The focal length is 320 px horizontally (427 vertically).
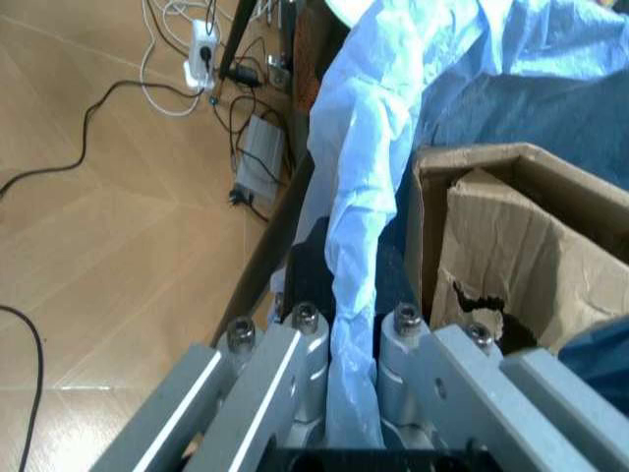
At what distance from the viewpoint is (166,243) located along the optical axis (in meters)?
0.871

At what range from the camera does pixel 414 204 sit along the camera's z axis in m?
0.158

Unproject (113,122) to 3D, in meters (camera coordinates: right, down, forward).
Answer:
(-0.592, -0.256, 0.931)

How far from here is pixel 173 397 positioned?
70 mm

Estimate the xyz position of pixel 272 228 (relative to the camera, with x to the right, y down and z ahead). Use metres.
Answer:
(-0.054, -0.009, 0.423)

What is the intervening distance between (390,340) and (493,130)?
0.118m

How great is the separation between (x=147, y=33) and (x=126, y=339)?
822mm

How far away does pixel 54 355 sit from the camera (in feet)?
2.204

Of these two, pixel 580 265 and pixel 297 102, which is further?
pixel 297 102

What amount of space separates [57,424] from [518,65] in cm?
85.3

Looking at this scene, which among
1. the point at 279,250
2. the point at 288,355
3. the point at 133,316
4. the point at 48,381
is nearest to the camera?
the point at 288,355

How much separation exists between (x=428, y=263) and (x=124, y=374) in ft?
2.517

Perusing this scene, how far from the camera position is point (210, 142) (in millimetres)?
1068

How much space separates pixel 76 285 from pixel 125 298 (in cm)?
10.5

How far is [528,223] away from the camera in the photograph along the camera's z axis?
5.21 inches

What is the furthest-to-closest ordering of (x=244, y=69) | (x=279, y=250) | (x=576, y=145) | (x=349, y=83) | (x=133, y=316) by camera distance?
(x=244, y=69), (x=133, y=316), (x=279, y=250), (x=576, y=145), (x=349, y=83)

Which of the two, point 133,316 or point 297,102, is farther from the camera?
point 297,102

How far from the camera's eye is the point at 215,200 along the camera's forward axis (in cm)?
99.4

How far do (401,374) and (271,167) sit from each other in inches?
40.65

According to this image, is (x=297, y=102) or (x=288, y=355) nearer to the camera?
(x=288, y=355)

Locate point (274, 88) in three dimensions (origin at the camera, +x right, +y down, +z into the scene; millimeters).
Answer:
(-160, -461, 1304)

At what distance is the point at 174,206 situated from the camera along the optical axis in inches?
36.31

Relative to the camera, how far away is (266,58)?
1.324 metres
